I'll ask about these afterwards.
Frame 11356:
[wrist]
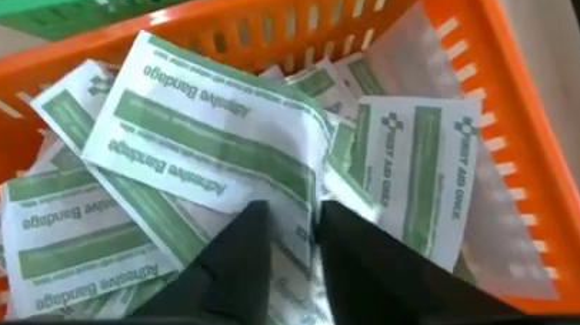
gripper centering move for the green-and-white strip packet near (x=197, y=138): Left: 2.6 centimetres and up: 1.4 centimetres.
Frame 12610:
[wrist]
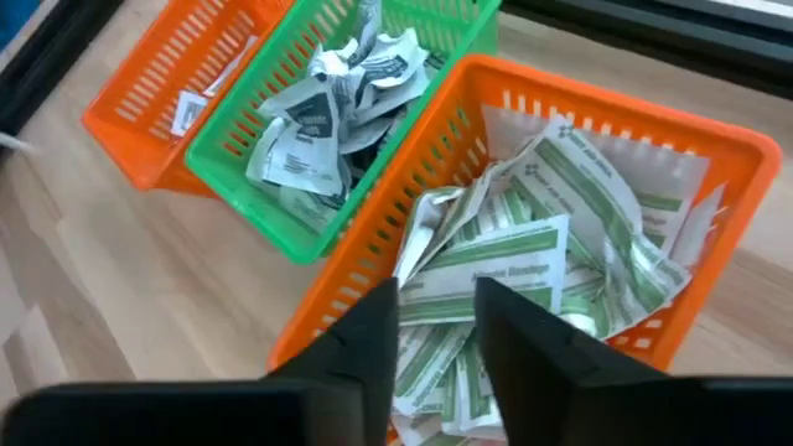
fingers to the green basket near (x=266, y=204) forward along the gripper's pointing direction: 9.5 centimetres.
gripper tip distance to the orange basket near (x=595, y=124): 8.9 centimetres.
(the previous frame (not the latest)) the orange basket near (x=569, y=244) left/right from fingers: Right: 6.4 centimetres.
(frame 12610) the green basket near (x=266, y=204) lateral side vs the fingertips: Left.
